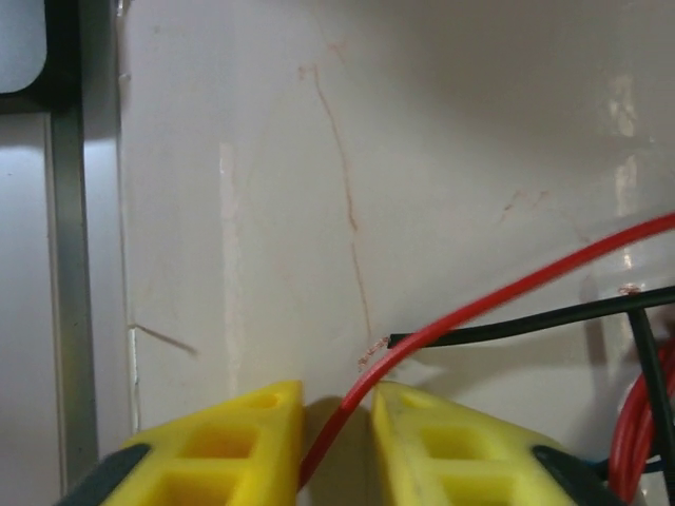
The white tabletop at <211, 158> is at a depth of 9.6 centimeters.
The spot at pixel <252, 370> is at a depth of 9.6 centimeters.
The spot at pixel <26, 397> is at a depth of 9.8 centimeters.
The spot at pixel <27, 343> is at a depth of 9.8 centimeters.
